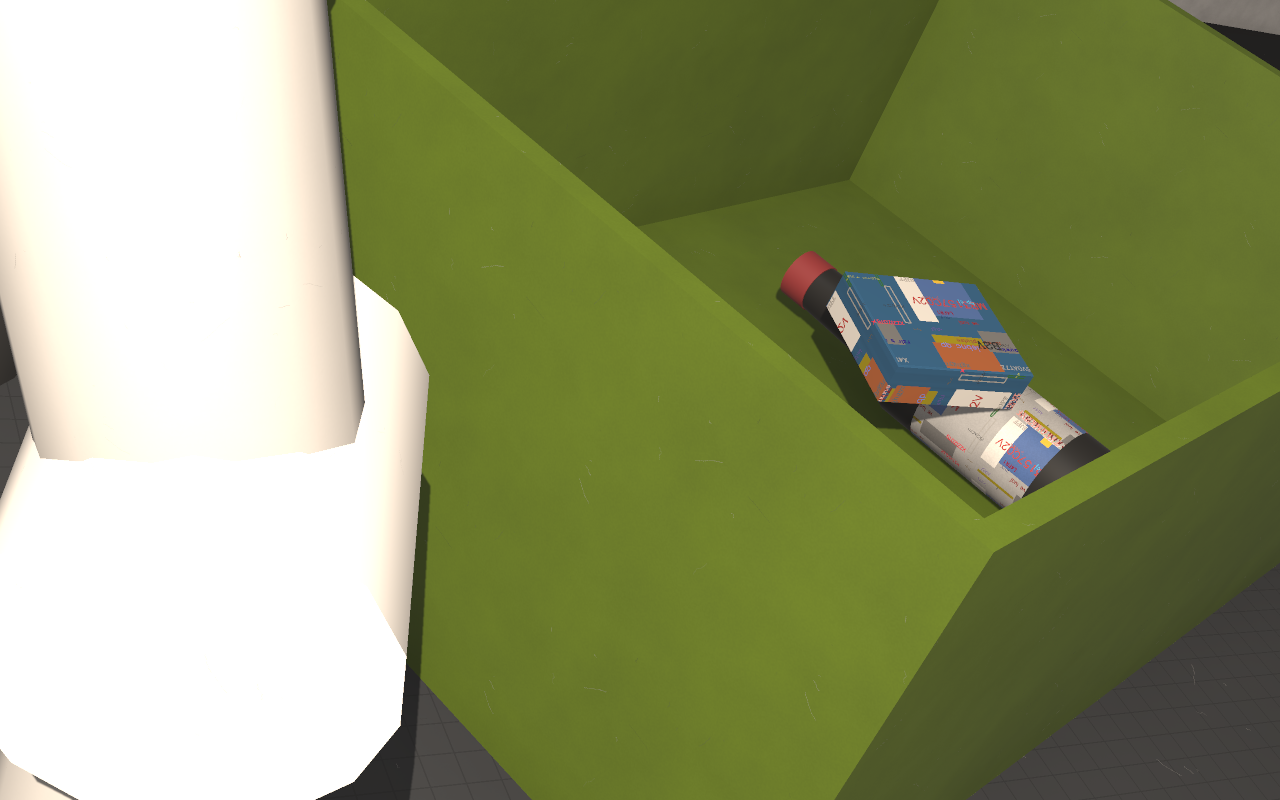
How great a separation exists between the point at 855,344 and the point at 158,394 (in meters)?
0.568

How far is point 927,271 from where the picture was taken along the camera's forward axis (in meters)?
1.134

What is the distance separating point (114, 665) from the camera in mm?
387

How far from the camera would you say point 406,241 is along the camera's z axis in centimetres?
63.2

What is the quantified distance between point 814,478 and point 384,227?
0.204 metres

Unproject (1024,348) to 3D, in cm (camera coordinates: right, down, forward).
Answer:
(24.6, -3.3, 109.7)

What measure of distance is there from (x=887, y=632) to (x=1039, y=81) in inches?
25.81

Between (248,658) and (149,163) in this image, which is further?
(248,658)

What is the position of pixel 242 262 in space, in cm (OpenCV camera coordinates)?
(-8.2, -2.8, 35.3)

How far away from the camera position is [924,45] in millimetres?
1143

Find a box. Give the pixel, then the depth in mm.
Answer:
(928, 342), 878 mm

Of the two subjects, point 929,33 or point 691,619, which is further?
point 929,33

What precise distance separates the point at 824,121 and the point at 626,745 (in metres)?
0.607

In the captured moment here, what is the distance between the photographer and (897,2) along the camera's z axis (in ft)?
3.577

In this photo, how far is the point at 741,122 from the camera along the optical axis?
104.7 centimetres

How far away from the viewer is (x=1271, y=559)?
38.06 inches

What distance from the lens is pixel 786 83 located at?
1.056m

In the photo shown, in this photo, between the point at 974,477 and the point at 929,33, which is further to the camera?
the point at 929,33
